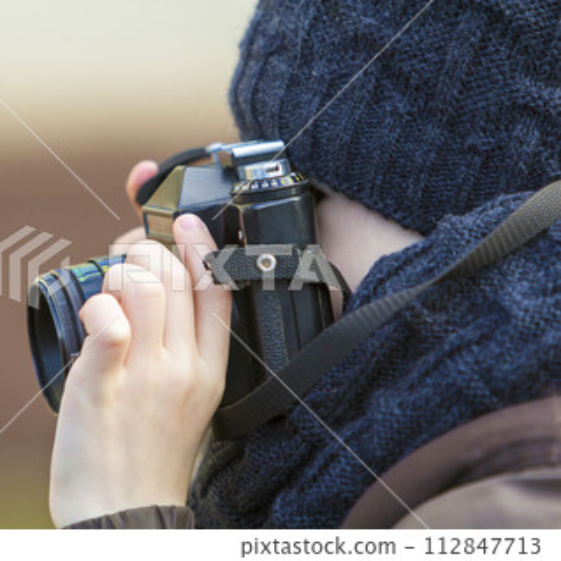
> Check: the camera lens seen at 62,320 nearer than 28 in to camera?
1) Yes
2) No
1
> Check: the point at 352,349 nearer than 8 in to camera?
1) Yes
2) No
2
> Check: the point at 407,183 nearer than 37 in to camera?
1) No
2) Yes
2
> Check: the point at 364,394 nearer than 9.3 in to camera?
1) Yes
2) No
2
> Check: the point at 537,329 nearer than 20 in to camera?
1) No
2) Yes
2
